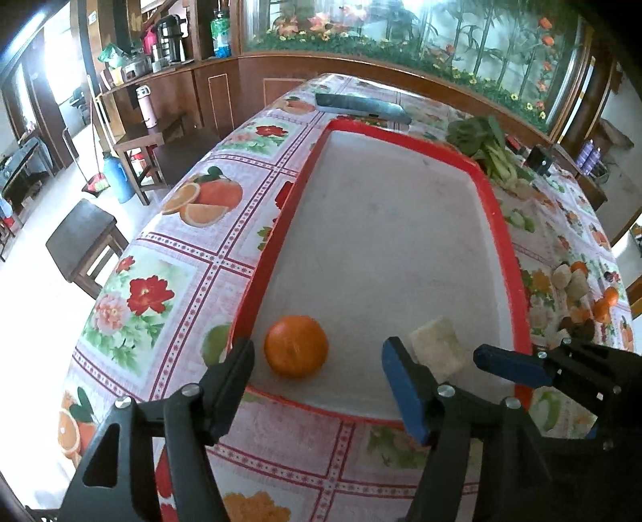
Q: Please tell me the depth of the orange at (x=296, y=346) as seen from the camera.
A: about 12.2 cm
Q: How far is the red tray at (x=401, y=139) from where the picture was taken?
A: about 25.9 cm
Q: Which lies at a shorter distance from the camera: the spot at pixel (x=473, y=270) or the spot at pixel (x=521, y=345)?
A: the spot at pixel (x=521, y=345)
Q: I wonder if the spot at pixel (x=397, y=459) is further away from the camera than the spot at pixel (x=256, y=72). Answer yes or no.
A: no
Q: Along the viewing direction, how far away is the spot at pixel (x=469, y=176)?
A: about 25.9 cm
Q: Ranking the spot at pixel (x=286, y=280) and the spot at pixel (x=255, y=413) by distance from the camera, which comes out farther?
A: the spot at pixel (x=286, y=280)
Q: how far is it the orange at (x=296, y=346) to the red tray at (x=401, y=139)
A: about 27.3 cm
